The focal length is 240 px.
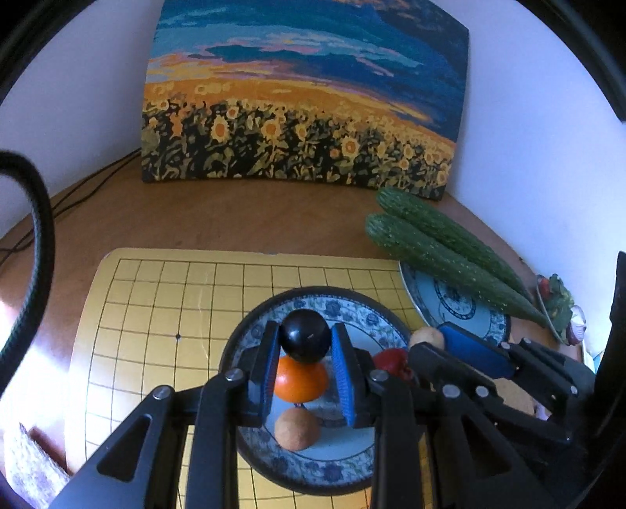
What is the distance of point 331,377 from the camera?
151 mm

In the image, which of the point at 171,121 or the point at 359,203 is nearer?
the point at 171,121

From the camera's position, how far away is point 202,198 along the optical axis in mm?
249

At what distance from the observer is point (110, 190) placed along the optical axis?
0.23 m

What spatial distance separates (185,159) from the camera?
0.813 feet

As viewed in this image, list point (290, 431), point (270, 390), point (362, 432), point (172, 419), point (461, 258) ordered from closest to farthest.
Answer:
point (172, 419)
point (270, 390)
point (290, 431)
point (362, 432)
point (461, 258)

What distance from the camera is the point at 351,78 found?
239 mm

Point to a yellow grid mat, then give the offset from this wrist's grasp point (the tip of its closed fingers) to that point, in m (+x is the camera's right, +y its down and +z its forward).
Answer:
(157, 313), offset (-0.109, 0.000, 0.023)

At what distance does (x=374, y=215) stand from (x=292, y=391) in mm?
156

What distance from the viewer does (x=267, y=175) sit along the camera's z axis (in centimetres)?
29.0

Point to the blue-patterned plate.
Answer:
[352, 313]

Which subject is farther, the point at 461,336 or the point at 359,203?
the point at 359,203

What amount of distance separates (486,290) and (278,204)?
0.814 feet

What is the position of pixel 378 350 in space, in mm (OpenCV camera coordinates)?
(59, 64, 171)

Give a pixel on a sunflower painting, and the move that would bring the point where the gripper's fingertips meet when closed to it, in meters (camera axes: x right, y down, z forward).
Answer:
[305,98], offset (0.004, -0.244, 0.115)

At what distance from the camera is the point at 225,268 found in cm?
19.3

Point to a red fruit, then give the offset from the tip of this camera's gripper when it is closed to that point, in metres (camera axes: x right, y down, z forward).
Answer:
(393,362), offset (0.058, 0.026, 0.006)

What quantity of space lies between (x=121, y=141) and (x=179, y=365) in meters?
0.33

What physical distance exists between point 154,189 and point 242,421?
0.924ft

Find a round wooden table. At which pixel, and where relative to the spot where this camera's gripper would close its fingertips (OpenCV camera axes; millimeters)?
(235, 219), offset (-70, -83, 107)

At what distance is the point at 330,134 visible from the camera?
11.02 inches

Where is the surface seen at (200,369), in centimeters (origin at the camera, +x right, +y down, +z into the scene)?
(-6.8, 6.8, 13.8)

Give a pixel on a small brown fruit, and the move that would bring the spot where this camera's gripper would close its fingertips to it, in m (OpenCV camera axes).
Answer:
(297,429), offset (-0.002, 0.052, -0.024)
